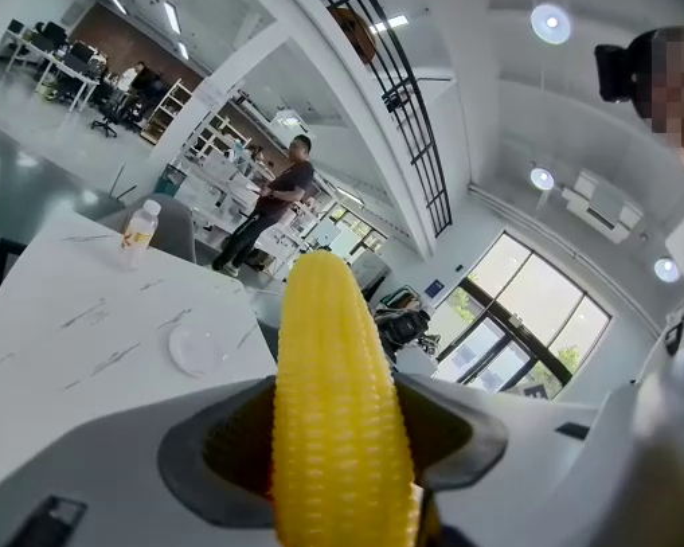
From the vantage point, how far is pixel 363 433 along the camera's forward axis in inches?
2.66

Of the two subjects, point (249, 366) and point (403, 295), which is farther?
point (403, 295)

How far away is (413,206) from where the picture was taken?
3.667 meters

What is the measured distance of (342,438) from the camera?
0.066 metres

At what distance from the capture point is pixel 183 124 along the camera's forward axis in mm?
1289

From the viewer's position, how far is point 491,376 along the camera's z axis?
3715 millimetres

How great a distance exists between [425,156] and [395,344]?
11.138 feet

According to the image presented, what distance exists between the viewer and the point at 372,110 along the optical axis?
2.093 m

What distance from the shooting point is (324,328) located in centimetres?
9.9

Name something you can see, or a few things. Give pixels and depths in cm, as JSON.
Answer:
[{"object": "tall corn cob", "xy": [339, 449], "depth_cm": 6.3}, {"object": "plate", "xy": [192, 348], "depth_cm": 39.3}]

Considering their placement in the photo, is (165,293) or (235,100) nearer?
(165,293)

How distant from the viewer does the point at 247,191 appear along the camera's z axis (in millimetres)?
2082

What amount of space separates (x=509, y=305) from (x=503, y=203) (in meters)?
2.409

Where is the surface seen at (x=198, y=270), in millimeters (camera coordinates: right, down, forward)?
(-507, -11, 625)

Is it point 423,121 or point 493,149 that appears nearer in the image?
point 423,121

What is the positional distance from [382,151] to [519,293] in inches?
174.79

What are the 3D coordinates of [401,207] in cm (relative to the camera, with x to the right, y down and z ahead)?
(107.1, -119.1, 352.6)

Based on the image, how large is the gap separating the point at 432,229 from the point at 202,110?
4.561 metres
